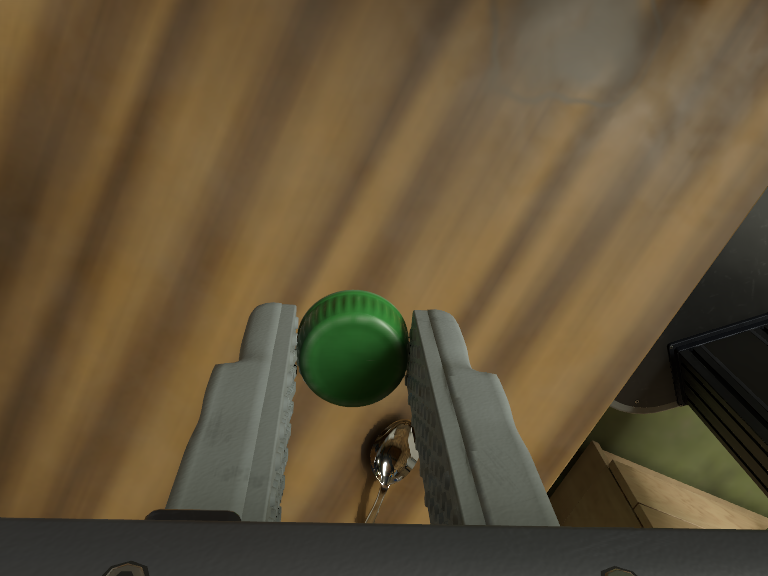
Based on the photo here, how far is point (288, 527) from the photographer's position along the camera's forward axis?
0.241 ft

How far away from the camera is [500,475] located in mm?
104

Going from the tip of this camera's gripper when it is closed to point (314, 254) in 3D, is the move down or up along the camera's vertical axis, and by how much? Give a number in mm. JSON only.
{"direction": "up", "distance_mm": 31}

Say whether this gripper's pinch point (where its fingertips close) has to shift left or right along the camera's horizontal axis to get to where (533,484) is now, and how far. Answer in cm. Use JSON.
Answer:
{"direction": "right", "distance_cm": 3.1}

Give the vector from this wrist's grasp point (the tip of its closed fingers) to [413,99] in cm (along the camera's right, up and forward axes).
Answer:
(2.2, 10.5, 16.3)

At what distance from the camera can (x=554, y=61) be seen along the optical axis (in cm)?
32.3

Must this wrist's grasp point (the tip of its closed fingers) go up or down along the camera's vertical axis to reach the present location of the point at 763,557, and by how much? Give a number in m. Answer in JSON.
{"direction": "down", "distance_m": 0.017}

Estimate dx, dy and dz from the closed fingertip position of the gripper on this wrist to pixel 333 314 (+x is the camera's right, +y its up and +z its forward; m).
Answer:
(-0.004, 0.007, -0.013)

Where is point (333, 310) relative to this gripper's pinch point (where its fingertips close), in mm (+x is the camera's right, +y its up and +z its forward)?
(-4, 8, -12)

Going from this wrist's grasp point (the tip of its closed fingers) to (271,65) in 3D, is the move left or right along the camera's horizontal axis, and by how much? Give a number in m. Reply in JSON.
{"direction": "left", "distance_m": 0.045}

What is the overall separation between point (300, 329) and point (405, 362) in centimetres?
2.6

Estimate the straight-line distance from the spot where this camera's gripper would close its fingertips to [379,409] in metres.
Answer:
0.240

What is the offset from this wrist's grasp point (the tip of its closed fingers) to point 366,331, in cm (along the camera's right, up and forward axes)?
(0.4, 0.4, -1.2)

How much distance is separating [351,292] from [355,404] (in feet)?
0.087

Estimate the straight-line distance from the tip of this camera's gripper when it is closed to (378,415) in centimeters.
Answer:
24.2

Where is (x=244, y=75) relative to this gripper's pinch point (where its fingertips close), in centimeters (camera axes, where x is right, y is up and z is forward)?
(-5.8, 11.4, 15.4)

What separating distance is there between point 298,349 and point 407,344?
0.99 inches

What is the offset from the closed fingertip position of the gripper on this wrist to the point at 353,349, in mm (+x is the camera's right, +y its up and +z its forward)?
(1, -1, -10)

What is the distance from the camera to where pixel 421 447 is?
13.4cm

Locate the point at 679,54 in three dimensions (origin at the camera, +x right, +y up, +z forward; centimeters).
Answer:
(14.3, 11.3, 32.6)
